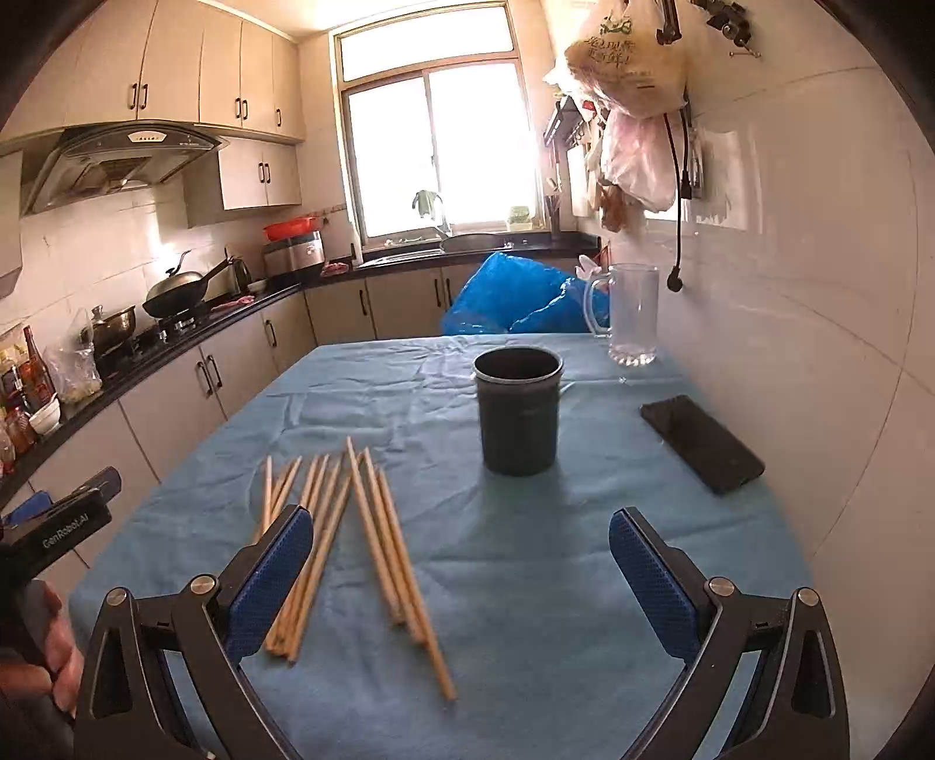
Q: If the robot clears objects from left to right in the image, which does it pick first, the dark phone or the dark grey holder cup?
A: The dark grey holder cup
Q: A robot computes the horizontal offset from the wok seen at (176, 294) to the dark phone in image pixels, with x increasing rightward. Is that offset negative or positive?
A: Positive
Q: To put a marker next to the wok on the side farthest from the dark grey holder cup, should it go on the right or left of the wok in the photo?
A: Left
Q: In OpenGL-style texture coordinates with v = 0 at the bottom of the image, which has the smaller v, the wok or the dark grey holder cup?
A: The dark grey holder cup
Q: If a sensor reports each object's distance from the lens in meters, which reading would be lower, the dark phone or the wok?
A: The dark phone
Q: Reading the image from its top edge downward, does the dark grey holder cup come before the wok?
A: No
